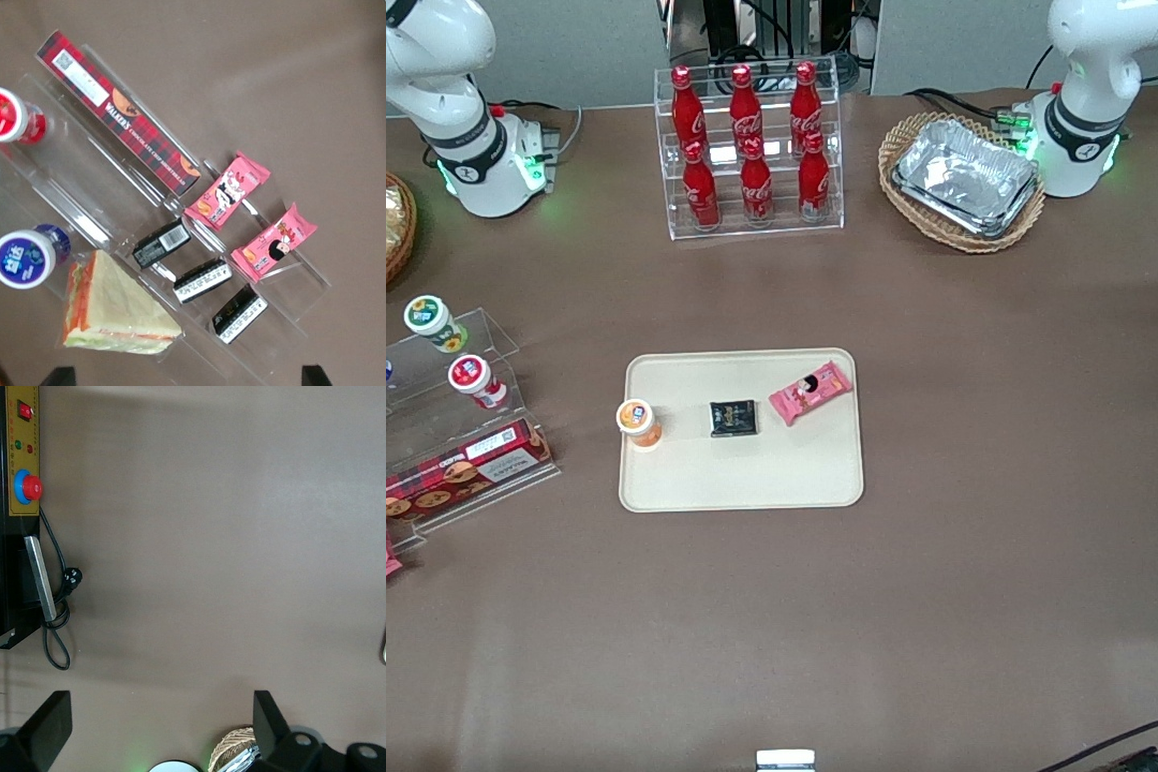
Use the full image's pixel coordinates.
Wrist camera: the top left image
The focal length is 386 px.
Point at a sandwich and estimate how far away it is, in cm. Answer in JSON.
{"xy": [118, 312], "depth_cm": 38.6}
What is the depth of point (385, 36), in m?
0.60
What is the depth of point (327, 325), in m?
0.66
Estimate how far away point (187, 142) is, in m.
0.59
